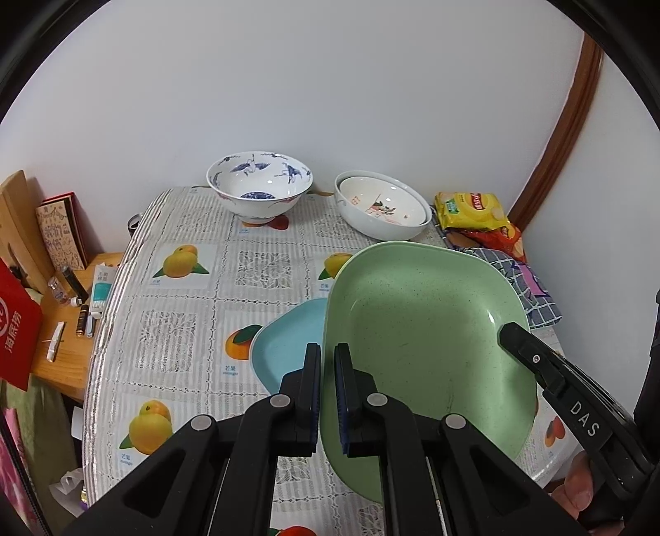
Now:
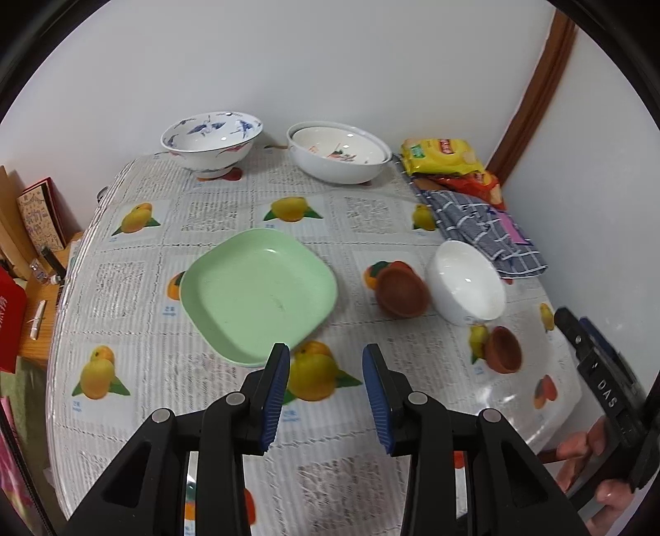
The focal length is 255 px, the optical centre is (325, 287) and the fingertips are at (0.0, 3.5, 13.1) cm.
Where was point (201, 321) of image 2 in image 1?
[270, 386]
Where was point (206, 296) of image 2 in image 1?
[272, 362]
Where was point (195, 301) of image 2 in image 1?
[263, 365]
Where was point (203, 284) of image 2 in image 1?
[270, 350]
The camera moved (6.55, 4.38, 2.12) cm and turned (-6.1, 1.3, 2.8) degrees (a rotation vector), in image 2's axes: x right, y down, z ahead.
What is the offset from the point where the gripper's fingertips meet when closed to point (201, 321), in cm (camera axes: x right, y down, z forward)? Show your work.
In image 1: (270, 386)
Lens distortion: too large to triangulate
Depth: about 22.0 cm
Right of the camera: about -11.9 cm
Down from the camera: about 3.3 cm
From the fingertips = (right, down, depth) - fingertips = (-11.9, 3.3, 22.0) - (0.0, 3.5, 13.1) = (-11.9, -0.2, 8.9) cm
Would closing now pinch that exact spot? no
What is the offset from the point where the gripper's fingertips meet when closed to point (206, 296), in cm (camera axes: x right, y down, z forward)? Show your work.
In image 1: (272, 362)
Lens distortion: too large to triangulate
Depth: about 24.8 cm
Right of the camera: about -12.6 cm
Down from the camera: about 1.0 cm
From the fingertips = (right, down, depth) - fingertips = (-12.6, 1.0, 24.8) - (0.0, 3.5, 13.1) = (-12.6, -2.5, 11.7) cm
Would closing now pinch that exact spot? no
